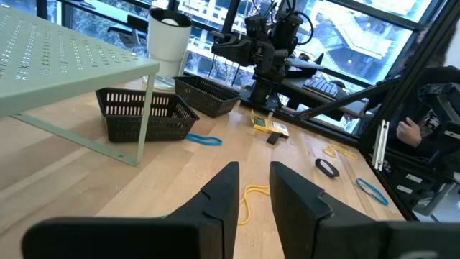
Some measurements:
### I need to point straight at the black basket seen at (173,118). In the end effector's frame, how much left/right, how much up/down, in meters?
left by 0.110 m, down by 0.058 m

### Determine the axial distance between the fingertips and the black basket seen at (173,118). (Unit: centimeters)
roughly 28.0 cm

